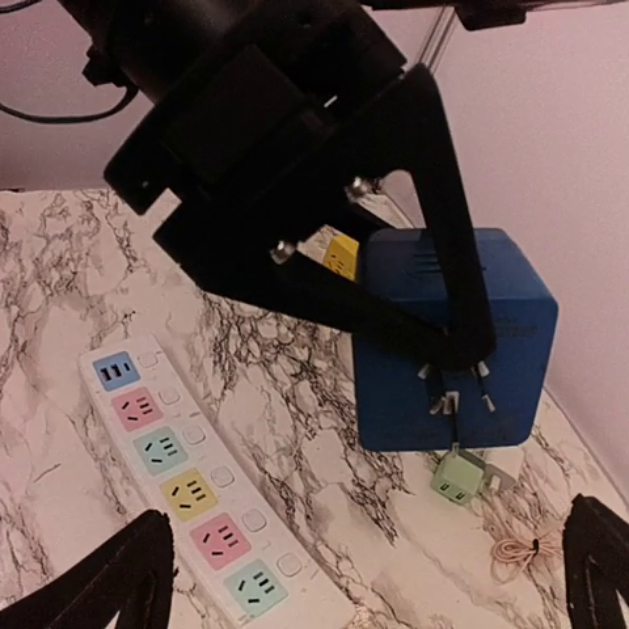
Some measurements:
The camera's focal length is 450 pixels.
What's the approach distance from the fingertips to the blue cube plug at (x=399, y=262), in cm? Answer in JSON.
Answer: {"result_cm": 7.1}
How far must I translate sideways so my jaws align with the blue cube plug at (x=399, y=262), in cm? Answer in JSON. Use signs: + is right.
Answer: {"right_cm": 1.1}
